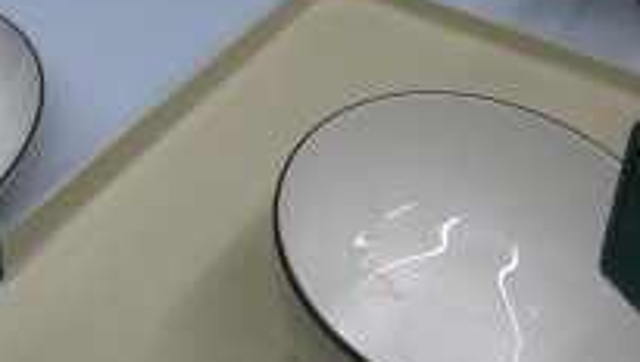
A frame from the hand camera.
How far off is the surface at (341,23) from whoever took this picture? I'd say 37.4 cm.
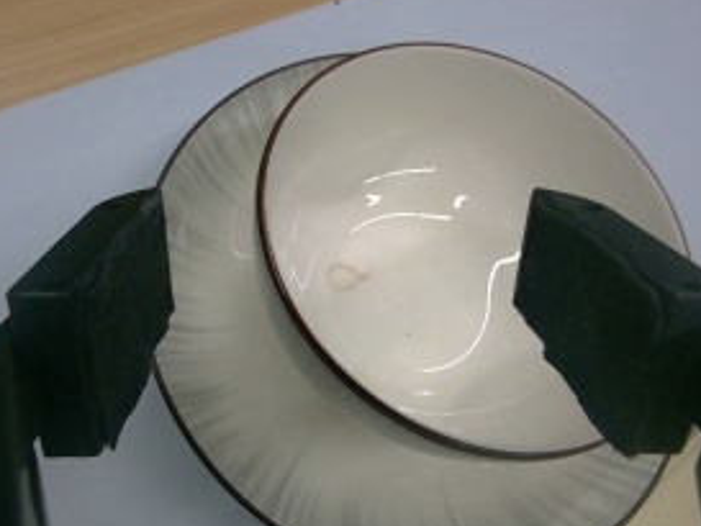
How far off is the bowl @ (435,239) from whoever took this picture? I'd say 21.6 cm.
